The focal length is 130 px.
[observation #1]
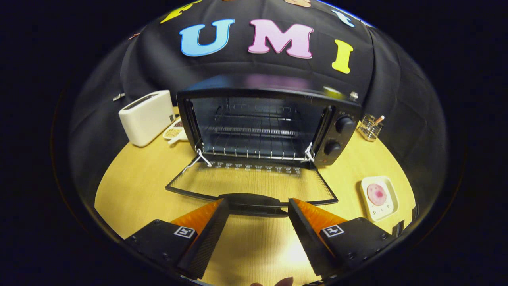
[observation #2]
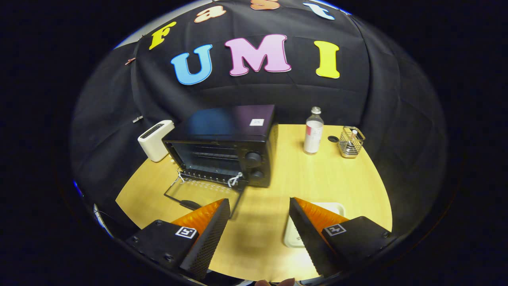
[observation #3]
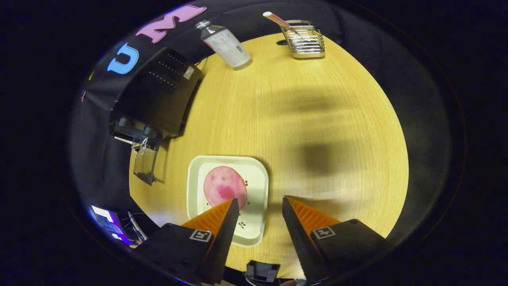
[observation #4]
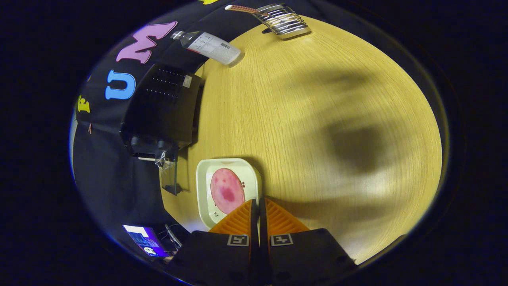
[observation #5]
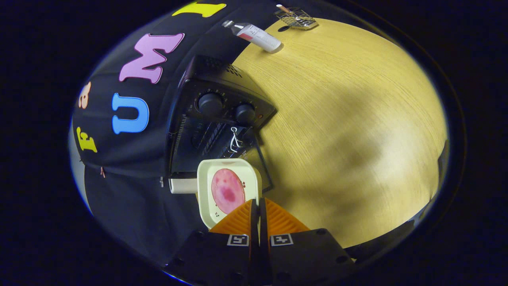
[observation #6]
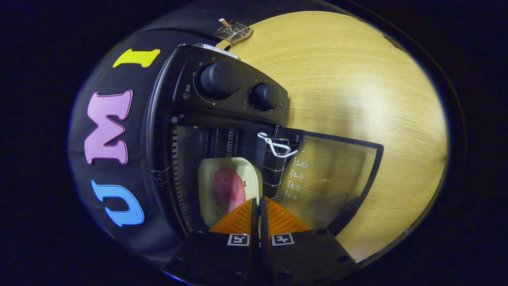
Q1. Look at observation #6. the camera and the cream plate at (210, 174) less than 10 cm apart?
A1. no

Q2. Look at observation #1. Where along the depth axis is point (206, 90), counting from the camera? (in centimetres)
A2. From where the picture was taken, point (206, 90) is about 18 cm away.

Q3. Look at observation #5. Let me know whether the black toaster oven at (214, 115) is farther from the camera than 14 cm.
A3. yes

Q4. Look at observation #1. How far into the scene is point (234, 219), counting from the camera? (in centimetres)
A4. The estimated depth of point (234, 219) from the camera is 21 cm.

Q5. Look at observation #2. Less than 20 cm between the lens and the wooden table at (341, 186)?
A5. no

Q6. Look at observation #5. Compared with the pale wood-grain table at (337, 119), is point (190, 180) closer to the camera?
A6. no

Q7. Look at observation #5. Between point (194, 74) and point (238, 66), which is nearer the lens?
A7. Of point (238, 66) and point (194, 74), the camera is closer to point (194, 74).

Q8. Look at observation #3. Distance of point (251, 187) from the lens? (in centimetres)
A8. The z-distance from the camera to point (251, 187) is 18 cm.

